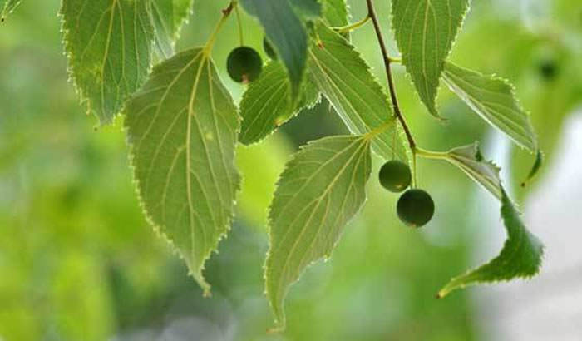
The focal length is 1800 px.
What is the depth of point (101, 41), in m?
0.477
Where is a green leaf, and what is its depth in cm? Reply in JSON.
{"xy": [184, 155], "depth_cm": 47.2}
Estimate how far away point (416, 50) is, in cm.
48.3
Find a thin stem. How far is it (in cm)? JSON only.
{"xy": [352, 26], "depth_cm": 48.7}
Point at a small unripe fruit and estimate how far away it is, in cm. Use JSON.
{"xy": [415, 208], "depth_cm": 49.8}
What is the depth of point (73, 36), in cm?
47.5
